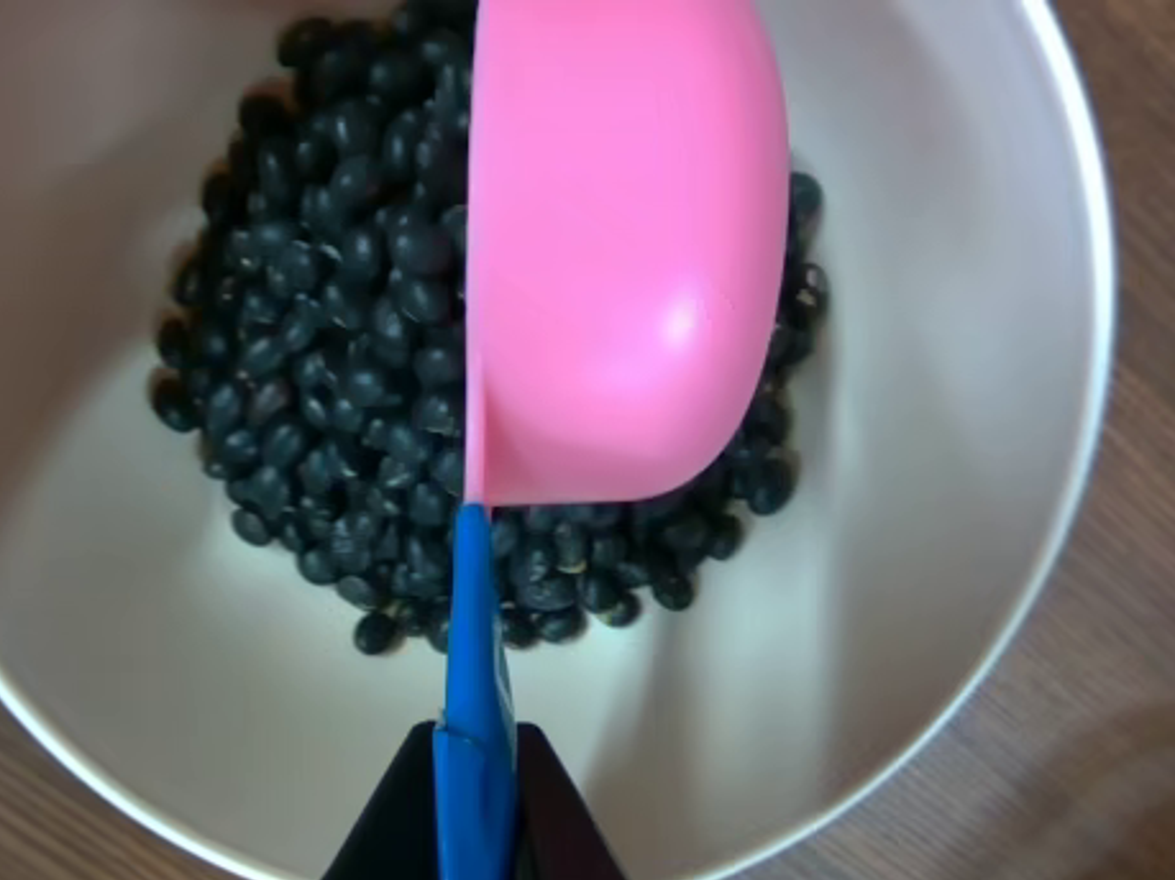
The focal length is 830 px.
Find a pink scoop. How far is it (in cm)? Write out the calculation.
Location: (628, 98)
Edge pixels: (469, 253), (782, 253)
Span in pixels = 782 − 469 = 313 px
Real span ≈ 3.7 cm
Depth = focal length × real span / span in pixels = 830 × 3.7 / 313 = 9.8 cm
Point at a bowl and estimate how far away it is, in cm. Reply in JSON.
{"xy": [730, 715], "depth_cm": 14.8}
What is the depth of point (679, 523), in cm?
16.7
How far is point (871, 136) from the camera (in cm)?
12.5
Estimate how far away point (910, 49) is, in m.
0.110
